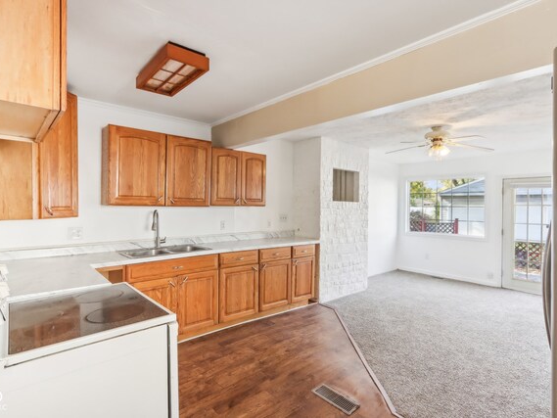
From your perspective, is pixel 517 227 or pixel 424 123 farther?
pixel 517 227

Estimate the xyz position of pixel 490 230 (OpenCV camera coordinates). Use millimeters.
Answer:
(3760, 382, 5363)

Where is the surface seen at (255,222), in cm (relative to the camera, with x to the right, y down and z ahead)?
(-33, 19, 423)

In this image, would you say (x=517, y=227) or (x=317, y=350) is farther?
(x=517, y=227)

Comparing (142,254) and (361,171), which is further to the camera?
(361,171)

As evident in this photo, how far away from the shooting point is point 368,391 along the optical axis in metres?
2.23

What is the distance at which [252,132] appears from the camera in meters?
3.32

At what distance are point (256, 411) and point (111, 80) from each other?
2.81 metres

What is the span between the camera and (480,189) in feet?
18.2

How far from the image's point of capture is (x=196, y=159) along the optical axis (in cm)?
337

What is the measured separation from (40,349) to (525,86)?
3472 millimetres

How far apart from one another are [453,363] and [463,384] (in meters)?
0.32

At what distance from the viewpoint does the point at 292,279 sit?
12.8ft

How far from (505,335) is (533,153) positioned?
3.27m

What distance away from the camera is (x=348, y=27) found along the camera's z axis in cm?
178

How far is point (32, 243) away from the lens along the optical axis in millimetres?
2655

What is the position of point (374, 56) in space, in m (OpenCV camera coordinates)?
(0.66, -1.06, 2.08)

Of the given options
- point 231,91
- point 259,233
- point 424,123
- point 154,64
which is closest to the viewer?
point 154,64

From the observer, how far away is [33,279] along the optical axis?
1879 millimetres

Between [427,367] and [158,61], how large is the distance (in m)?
3.24

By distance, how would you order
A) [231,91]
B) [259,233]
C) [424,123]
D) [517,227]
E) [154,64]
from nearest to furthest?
1. [154,64]
2. [231,91]
3. [424,123]
4. [259,233]
5. [517,227]

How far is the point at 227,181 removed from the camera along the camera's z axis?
3653 mm

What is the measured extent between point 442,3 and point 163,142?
2599 millimetres
